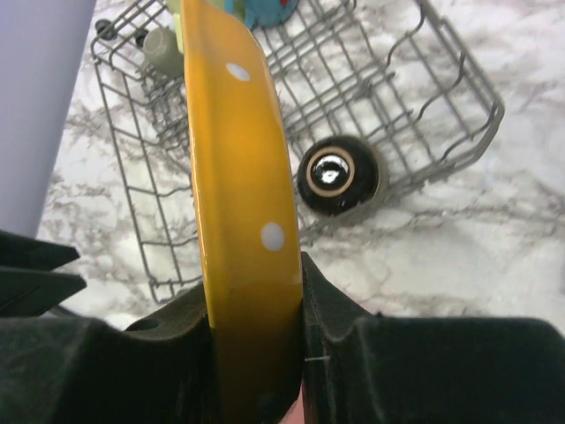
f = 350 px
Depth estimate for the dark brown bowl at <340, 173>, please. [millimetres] 373 mm
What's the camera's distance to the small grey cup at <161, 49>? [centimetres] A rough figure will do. 52 cm
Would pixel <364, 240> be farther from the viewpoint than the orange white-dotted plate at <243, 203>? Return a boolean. True
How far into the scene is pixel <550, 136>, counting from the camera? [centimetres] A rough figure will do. 36 cm
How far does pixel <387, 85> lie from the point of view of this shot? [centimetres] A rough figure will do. 44 cm
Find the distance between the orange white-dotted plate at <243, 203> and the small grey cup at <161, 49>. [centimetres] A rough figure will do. 54 cm
